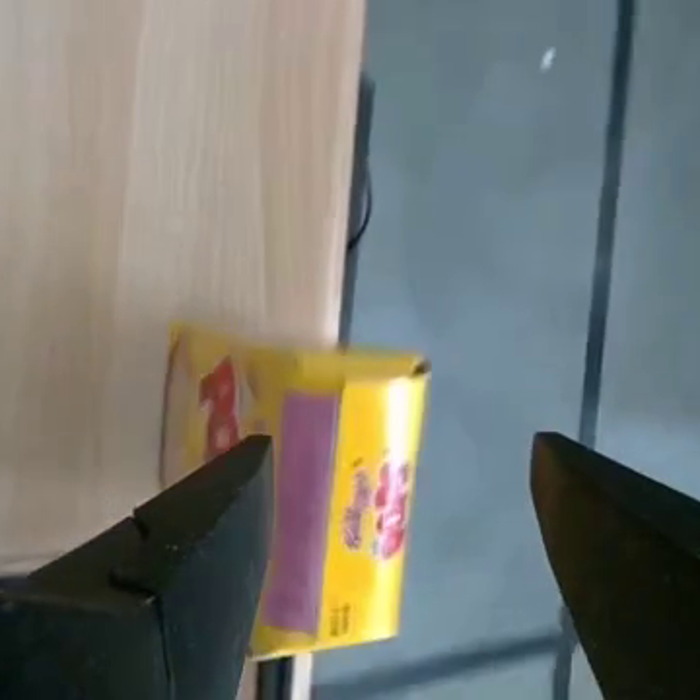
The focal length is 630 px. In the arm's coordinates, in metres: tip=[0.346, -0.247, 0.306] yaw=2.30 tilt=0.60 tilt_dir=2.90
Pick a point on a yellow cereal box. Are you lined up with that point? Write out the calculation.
Yellow cereal box: at (319, 487)
Going straight down, the gripper lands at: (314, 428)
Offset right in the picture ≈ 0.002 m
Offset up in the picture ≈ -0.014 m
Picture right, in the arm's axes = (cos(yaw), sin(yaw)) = (cos(2.30), sin(2.30)) = (-0.666, 0.746)
Picture up, in the arm's axes = (-sin(yaw), cos(yaw)) = (-0.746, -0.666)
Move = offset right * picture right + offset up * picture up = 0.002 * (-0.666, 0.746) + (-0.014) * (-0.746, -0.666) = (0.009, 0.011) m
New position = tip + move = (0.346, -0.247) + (0.009, 0.011) = (0.355, -0.236) m
Distance to move = sqrt(0.009^2 + 0.011^2) = 0.014 m
Lined up (within 0.02 m)? 0.014 < 0.02, so yes
